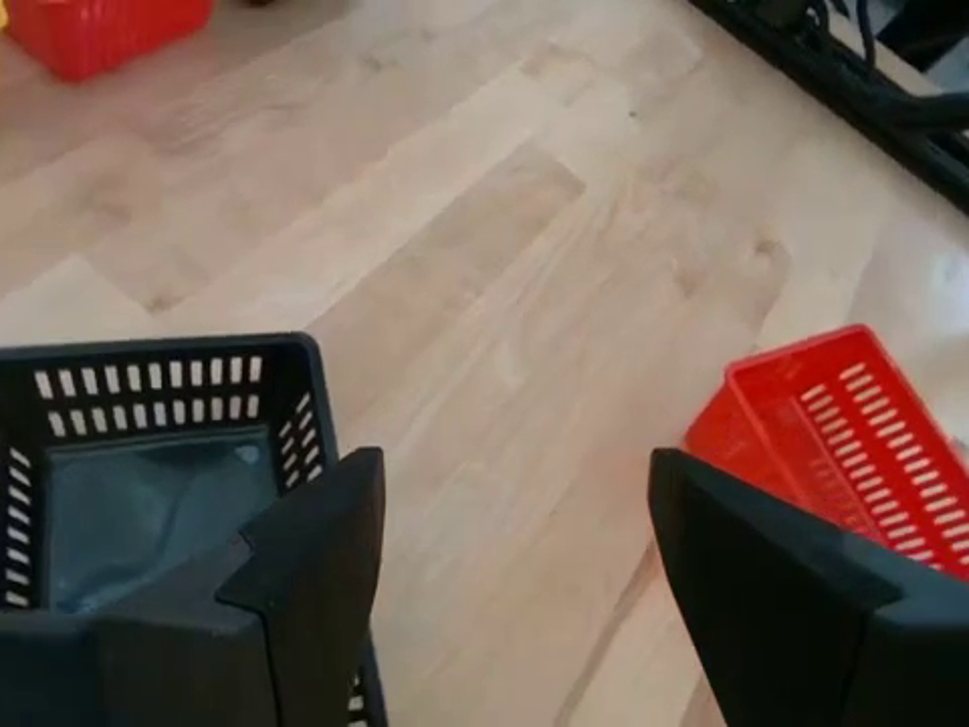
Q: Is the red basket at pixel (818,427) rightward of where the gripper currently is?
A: yes
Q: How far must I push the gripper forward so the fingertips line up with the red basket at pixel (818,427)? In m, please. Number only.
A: 0.237
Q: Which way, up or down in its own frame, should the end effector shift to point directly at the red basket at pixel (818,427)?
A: down
